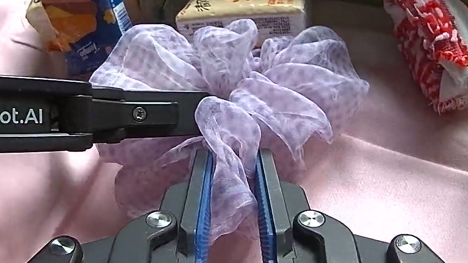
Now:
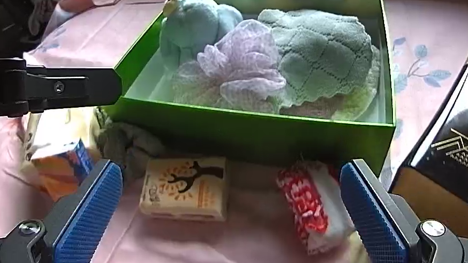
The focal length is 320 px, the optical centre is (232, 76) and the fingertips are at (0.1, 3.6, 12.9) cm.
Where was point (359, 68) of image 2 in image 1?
out of view
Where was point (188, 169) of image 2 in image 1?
out of view
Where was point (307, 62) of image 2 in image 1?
out of view
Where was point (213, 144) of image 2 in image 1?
out of view
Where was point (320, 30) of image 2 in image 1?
out of view
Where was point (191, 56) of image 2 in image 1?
out of view
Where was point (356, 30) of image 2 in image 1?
out of view
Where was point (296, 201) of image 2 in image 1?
[424, 18]
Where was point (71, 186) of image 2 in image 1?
[86, 19]
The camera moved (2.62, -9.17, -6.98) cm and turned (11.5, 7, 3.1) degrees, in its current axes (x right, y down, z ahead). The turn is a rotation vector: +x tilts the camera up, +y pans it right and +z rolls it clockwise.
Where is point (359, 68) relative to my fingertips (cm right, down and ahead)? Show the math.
In image 1: out of view, so can't triangulate
Depth by eye ≈ 29.4 cm
Right of the camera ≈ 12.4 cm
Down from the camera ≈ -0.7 cm
Offset = (right, down, depth) - fingertips = (12.4, -0.7, 29.4) - (0.1, 3.6, 12.9) = (12.3, -4.3, 16.5) cm
Between the fingers? no
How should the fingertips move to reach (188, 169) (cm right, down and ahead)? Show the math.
In image 1: out of view, so can't triangulate
Depth by eye ≈ 26.0 cm
Right of the camera ≈ -3.7 cm
Down from the camera ≈ 7.8 cm
Offset = (right, down, depth) - fingertips = (-3.7, 7.8, 26.0) - (0.1, 3.6, 12.9) = (-3.8, 4.2, 13.1) cm
Between the fingers? no
